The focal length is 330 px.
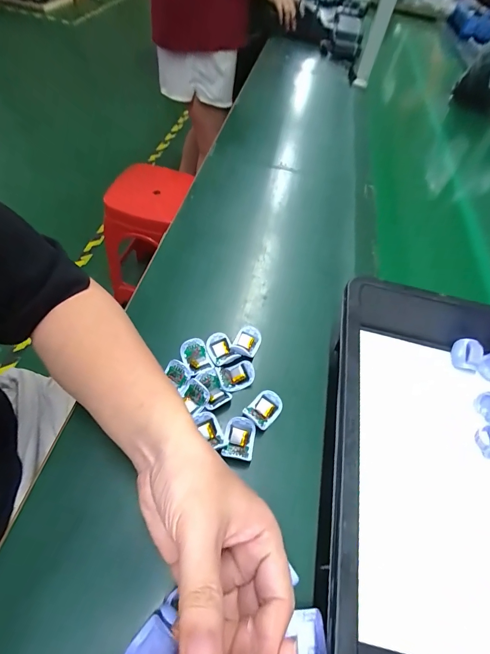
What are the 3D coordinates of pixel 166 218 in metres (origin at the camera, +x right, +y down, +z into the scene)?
(-0.231, -0.315, 0.981)

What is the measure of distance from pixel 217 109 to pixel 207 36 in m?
0.172

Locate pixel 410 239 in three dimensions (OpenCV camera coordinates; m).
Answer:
(0.674, -0.352, 1.348)

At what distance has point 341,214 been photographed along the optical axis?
25.28 inches

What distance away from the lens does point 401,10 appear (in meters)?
1.604

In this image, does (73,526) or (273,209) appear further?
(273,209)

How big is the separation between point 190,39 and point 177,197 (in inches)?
15.80

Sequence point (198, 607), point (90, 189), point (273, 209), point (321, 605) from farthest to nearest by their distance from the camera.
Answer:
point (90, 189), point (273, 209), point (321, 605), point (198, 607)

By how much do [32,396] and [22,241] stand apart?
0.997 feet

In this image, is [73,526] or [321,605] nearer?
[321,605]

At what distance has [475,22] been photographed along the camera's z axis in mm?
1534

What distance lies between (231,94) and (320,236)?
0.705 m

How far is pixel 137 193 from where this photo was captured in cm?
99.4

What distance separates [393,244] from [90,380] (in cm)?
128.7

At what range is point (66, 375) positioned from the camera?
308 millimetres

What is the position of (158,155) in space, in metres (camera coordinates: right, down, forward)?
(-0.523, -1.023, 2.018)

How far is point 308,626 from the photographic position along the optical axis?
0.777 feet

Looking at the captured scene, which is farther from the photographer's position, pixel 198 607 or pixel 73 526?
pixel 73 526

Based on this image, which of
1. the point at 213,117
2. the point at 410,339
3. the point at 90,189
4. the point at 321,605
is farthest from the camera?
the point at 90,189

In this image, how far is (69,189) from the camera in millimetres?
1808

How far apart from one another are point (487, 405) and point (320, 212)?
447 mm

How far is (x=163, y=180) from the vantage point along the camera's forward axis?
103.5cm

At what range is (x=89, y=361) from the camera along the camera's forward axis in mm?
288
